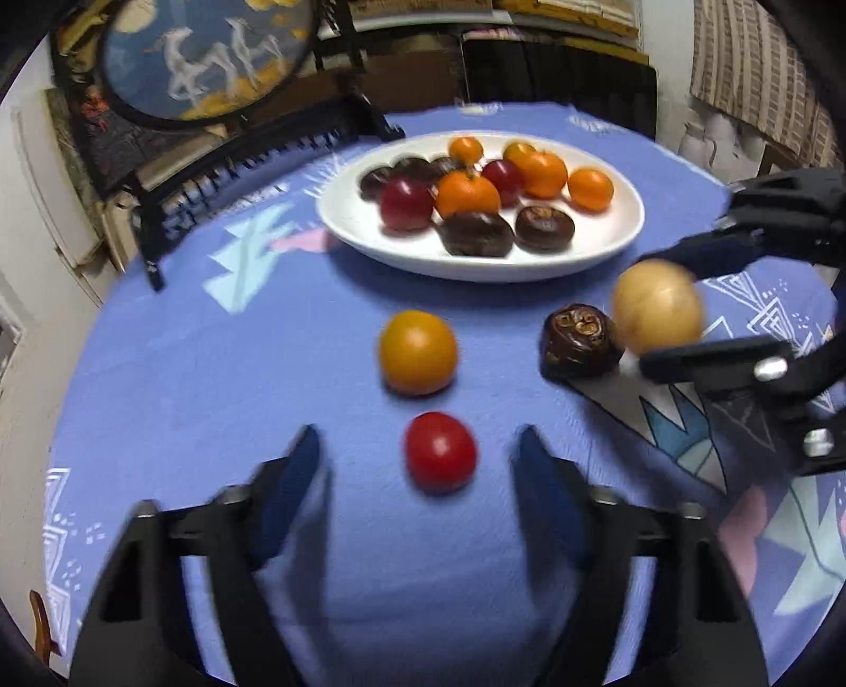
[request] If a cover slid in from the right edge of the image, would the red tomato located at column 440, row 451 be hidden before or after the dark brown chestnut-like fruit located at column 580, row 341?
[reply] after
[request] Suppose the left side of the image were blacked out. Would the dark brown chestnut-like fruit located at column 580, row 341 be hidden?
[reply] no
